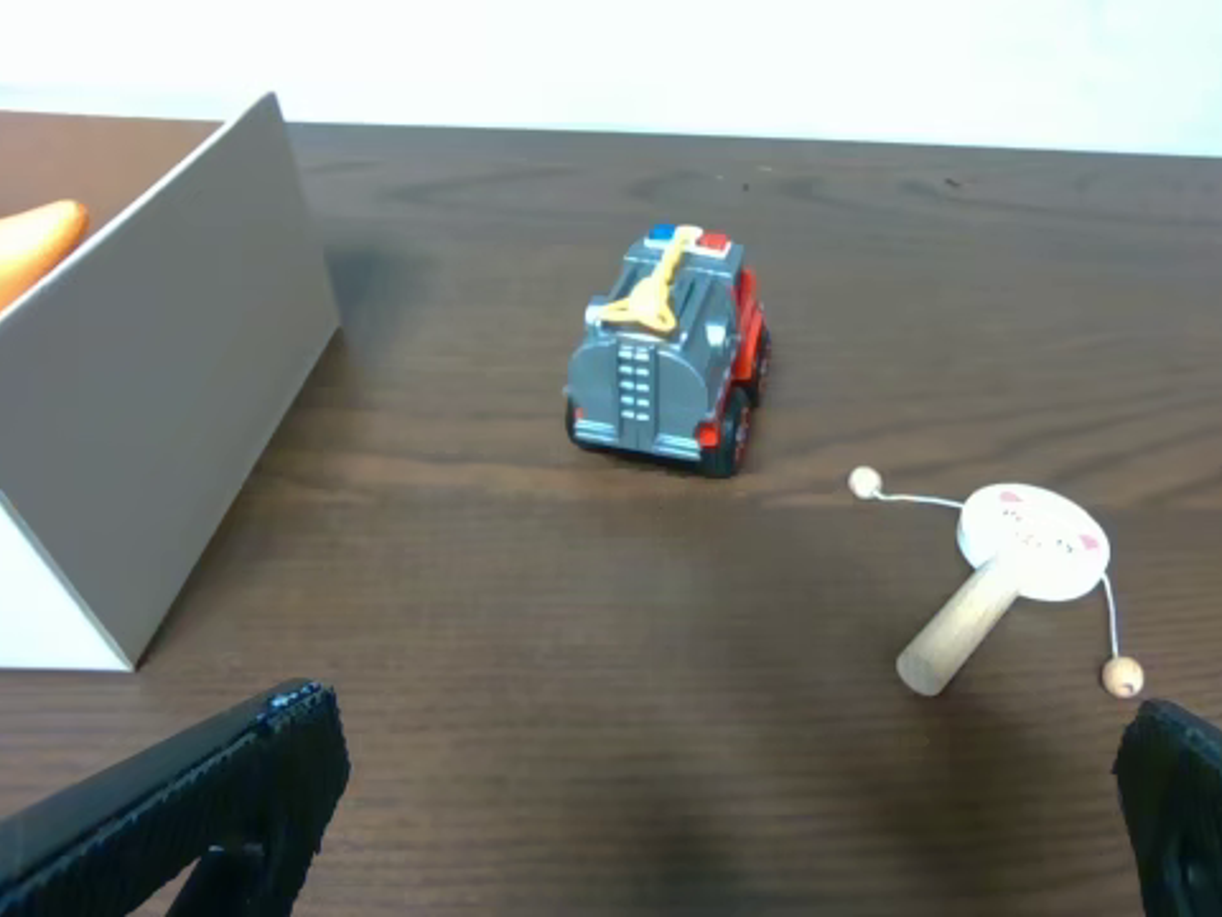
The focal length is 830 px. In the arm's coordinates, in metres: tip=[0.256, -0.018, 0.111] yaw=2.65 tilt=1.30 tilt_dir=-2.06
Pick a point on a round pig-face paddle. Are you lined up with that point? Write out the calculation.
Round pig-face paddle: at (1032, 543)
Where the gripper would land if it went straight down: below the picture
Offset right in the picture ≈ 0.101 m
Offset up in the picture ≈ 0.139 m
Picture right, in the arm's axes = (cos(yaw), sin(yaw)) = (cos(2.65), sin(2.65)) = (-0.882, 0.472)
Picture up, in the arm's axes = (-sin(yaw), cos(yaw)) = (-0.472, -0.882)
Move = offset right * picture right + offset up * picture up = 0.101 * (-0.882, 0.472) + 0.139 * (-0.472, -0.882) = (-0.155, -0.075) m
New position = tip + move = (0.256, -0.018) + (-0.155, -0.075) = (0.101, -0.093) m
Length of the move = sqrt((-0.155)^2 + (-0.075)^2) = 0.172 m
Lined up (within 0.02 m)? 0.172 >= 0.02, so no
